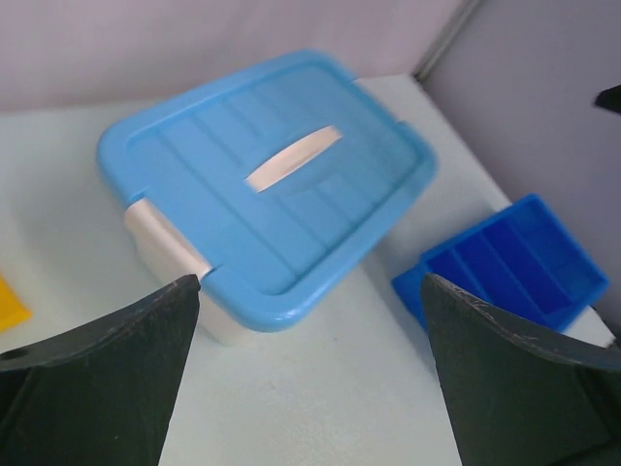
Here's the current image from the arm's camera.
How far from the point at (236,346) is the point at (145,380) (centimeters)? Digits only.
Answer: 37.1
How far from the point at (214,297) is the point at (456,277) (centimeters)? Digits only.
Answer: 41.6
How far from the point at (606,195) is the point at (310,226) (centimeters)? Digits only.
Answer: 67.1
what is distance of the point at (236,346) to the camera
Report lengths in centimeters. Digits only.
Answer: 45.6
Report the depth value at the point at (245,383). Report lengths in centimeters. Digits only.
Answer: 43.9
